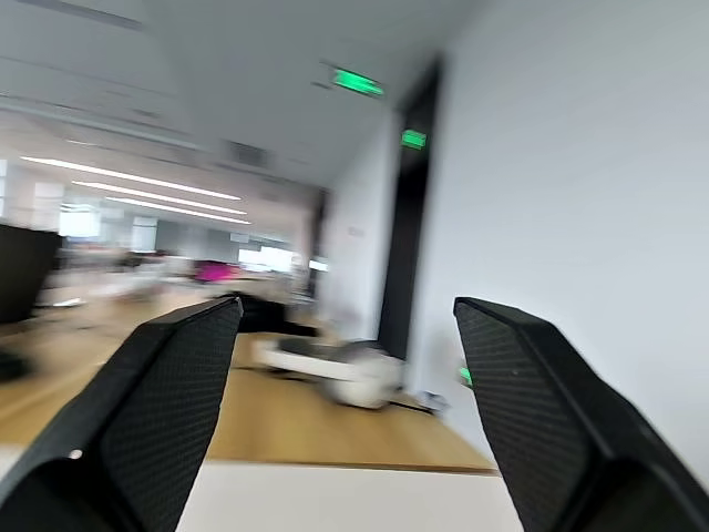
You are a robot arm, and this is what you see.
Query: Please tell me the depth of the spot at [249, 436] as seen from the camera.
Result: Roughly 43.1 cm
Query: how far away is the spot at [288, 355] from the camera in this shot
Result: Roughly 60.1 cm
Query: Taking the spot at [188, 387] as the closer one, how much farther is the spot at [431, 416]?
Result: Roughly 50.7 cm
